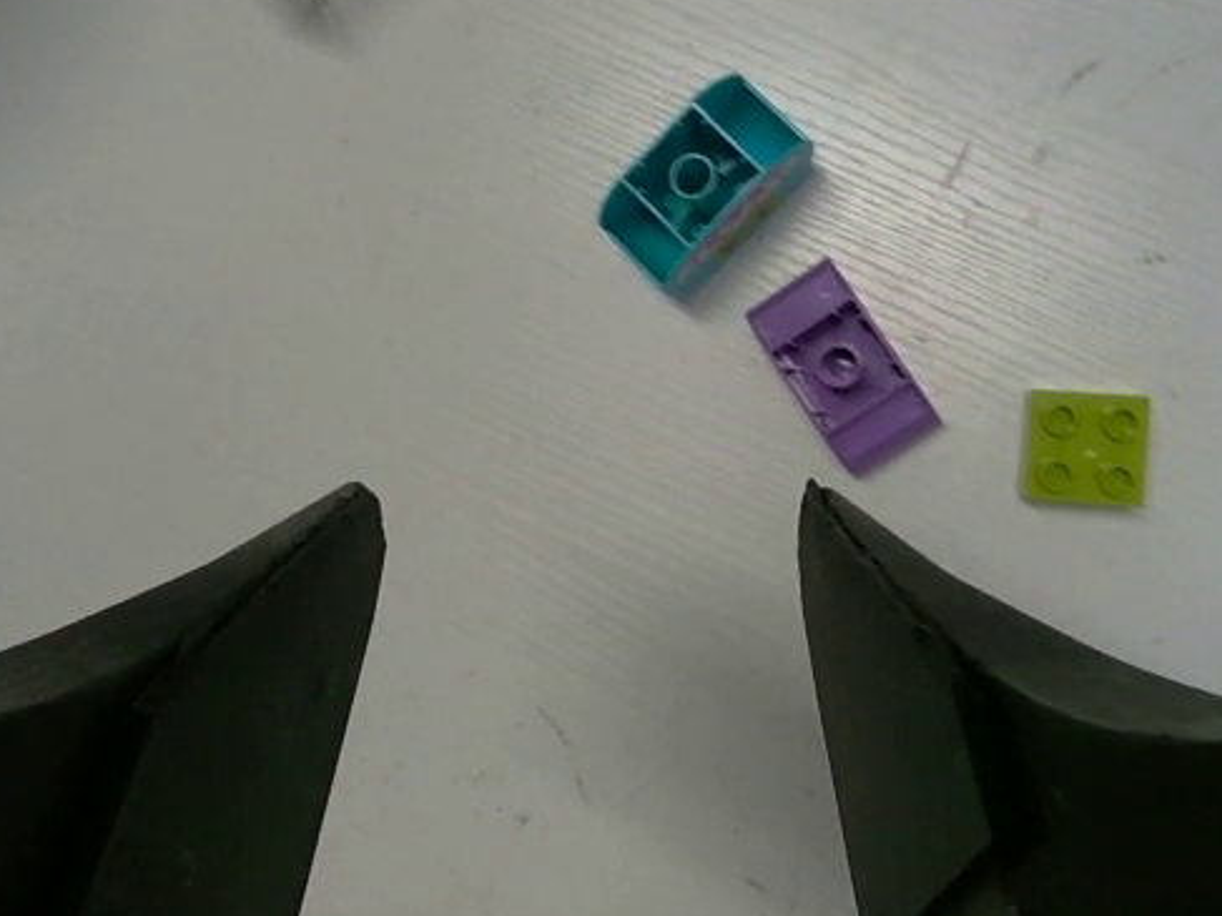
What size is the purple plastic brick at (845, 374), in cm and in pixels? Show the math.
Physical span ≈ 6.0 cm
Opposite edges: (785, 287), (898, 450)
Span in pixels = √((898 - 785)² + (450 - 287)²) = 198 px
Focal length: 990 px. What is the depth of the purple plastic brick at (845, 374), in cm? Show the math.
Distance from the camera = focal length · physical span / span in pixels = 990 · 6.0 / 198 = 30.0 cm
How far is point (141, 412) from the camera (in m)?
0.39
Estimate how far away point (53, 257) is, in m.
0.41
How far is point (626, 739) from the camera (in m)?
0.34
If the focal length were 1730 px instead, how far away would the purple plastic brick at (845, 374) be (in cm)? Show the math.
Distance from the camera = focal length · physical span / span in pixels = 1730 · 6.0 / 198 = 52.4 cm
